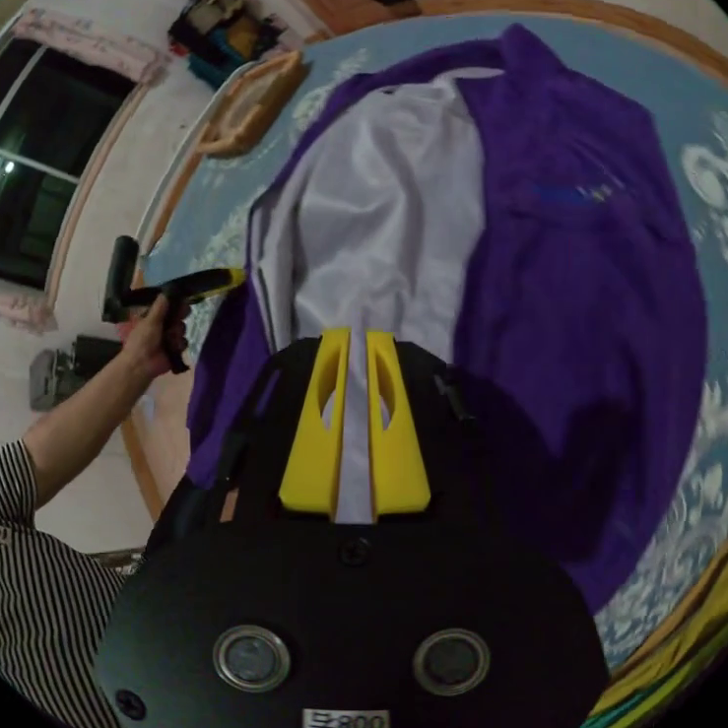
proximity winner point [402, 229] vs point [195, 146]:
point [402, 229]
